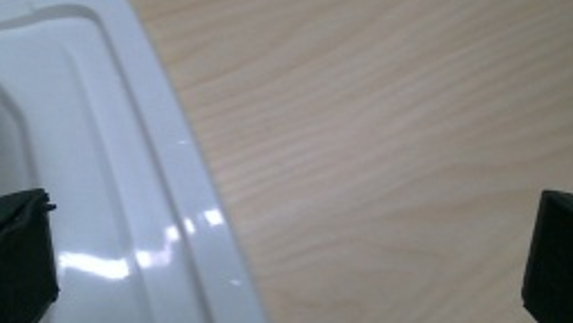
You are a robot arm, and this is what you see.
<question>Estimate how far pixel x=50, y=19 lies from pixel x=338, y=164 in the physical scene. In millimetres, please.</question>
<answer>156</answer>
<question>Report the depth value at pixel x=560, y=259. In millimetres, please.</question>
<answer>82</answer>
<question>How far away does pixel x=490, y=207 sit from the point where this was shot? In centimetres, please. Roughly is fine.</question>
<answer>20</answer>
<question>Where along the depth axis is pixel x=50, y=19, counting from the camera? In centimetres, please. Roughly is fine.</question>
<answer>23</answer>
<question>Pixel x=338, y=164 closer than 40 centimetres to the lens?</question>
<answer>Yes.</answer>
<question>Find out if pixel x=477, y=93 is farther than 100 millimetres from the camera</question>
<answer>Yes.</answer>
